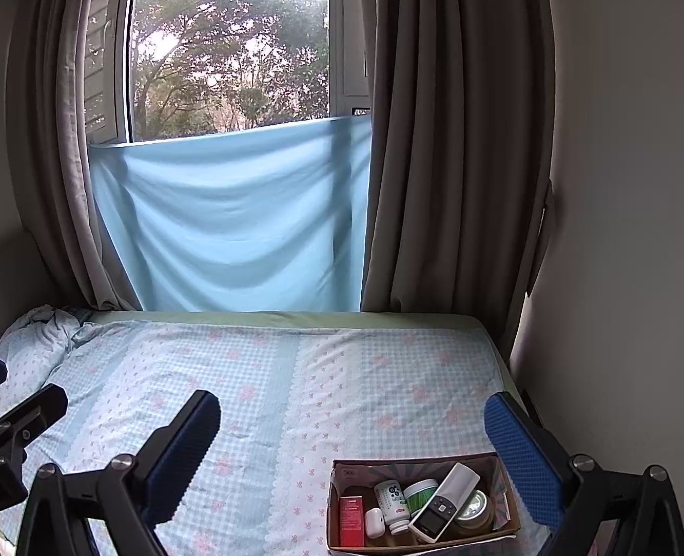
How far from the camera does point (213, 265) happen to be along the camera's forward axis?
1.21 meters

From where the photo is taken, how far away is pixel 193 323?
0.98 meters

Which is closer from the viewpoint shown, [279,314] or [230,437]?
[230,437]

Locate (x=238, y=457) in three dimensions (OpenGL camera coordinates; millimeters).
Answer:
(-231, -389, -586)

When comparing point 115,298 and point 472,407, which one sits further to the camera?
point 115,298

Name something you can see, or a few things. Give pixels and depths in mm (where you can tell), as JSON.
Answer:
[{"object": "white remote", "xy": [444, 502], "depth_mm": 414}, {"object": "green-lidded jar", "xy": [420, 492], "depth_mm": 454}, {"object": "white pill bottle", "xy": [392, 504], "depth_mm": 453}, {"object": "round tin", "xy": [474, 512], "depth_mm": 392}, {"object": "bed", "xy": [267, 407], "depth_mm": 710}, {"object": "small cardboard box", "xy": [507, 489]}]

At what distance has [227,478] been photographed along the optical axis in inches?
21.20

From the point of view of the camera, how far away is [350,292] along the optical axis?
125.2cm

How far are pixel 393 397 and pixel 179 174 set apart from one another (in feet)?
3.45

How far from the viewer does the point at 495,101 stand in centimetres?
64.1

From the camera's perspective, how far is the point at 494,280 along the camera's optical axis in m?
0.92

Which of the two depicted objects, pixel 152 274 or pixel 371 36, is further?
pixel 152 274

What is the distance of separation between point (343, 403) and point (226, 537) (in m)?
0.42

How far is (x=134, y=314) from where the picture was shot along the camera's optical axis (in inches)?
40.51

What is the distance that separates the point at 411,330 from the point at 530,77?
79.8 centimetres

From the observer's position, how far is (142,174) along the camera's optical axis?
3.379ft

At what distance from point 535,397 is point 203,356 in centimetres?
105.9

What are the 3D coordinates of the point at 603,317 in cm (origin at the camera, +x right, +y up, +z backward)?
(60.7, -7.6, -54.4)
